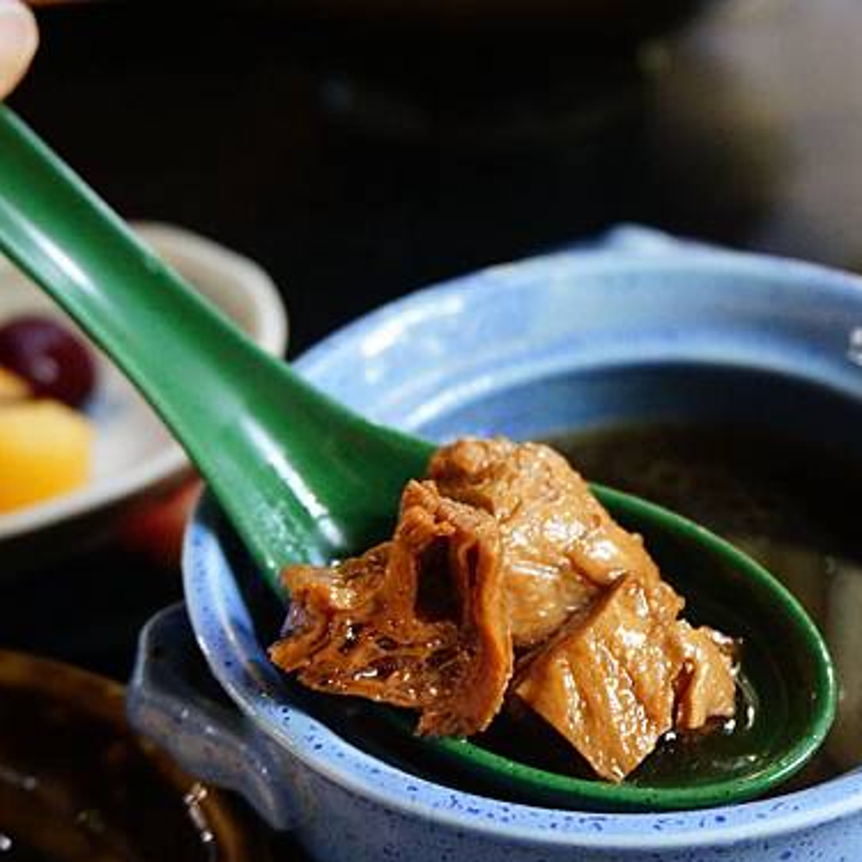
Could you tell me whether the chunk of stewed meat at x=410, y=619 would fit into a gap 3.9cm wide?
Yes.
What is the true length of the braised beef chunk at x=506, y=605, not its size in pixels? (in cm) No need to be exact.
6cm.
